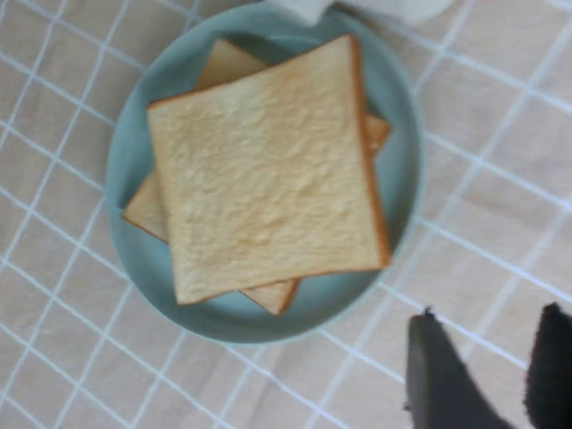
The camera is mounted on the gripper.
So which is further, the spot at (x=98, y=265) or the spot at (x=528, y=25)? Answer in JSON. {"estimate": "spot at (x=98, y=265)"}
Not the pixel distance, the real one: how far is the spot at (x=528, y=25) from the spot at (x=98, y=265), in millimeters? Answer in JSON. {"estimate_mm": 299}
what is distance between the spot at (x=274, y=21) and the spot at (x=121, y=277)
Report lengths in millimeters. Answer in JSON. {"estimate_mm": 192}
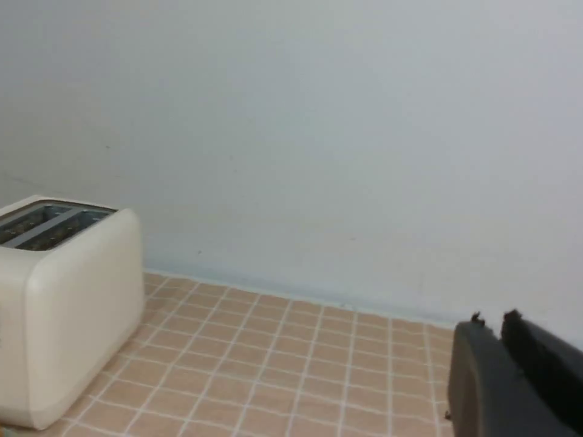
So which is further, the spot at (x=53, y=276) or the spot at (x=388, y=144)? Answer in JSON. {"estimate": "spot at (x=388, y=144)"}
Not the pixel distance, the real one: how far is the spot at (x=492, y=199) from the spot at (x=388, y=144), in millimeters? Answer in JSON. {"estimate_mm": 161}
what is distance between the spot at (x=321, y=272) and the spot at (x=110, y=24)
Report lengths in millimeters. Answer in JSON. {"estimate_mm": 477}
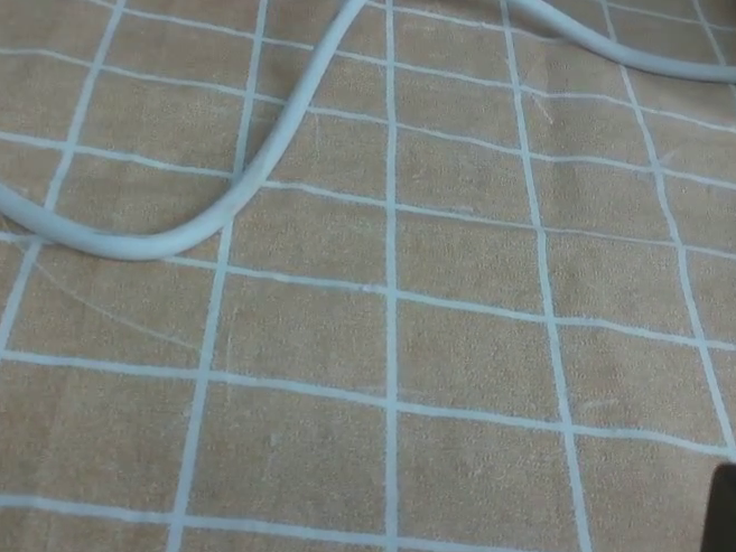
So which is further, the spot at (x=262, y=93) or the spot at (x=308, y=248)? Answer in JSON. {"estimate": "spot at (x=262, y=93)"}
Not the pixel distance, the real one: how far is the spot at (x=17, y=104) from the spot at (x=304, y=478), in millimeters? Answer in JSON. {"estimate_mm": 139}
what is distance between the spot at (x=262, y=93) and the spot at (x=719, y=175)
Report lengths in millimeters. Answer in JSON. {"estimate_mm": 170}
